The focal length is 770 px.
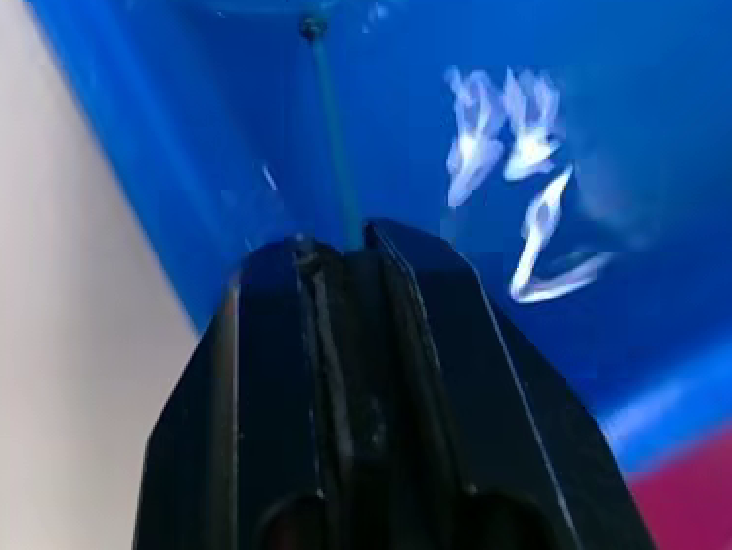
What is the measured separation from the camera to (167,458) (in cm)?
6.0

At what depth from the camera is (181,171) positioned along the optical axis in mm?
92

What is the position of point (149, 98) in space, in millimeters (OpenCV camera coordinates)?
(-27, -22, 93)

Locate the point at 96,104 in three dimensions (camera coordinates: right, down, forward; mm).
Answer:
(-35, -22, 96)

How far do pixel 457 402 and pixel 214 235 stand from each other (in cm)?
4.2

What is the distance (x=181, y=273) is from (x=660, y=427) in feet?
0.198

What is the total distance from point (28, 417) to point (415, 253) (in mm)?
118

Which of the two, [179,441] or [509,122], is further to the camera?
[509,122]

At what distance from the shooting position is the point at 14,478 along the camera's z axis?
159mm

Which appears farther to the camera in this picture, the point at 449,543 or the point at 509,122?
the point at 509,122

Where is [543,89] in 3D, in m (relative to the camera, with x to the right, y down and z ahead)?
(0.032, -0.034, 0.140)

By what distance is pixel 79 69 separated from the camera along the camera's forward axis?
0.097 meters

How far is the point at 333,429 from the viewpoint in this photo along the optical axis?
6.3 cm

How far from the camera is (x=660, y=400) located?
0.095m

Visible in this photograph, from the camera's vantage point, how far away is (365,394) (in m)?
0.066

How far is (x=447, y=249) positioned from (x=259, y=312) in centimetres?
2.1

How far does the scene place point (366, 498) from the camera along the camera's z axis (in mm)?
62

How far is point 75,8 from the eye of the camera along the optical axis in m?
0.096

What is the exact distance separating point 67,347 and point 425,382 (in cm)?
11.9

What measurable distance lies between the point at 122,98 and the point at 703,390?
0.258 ft
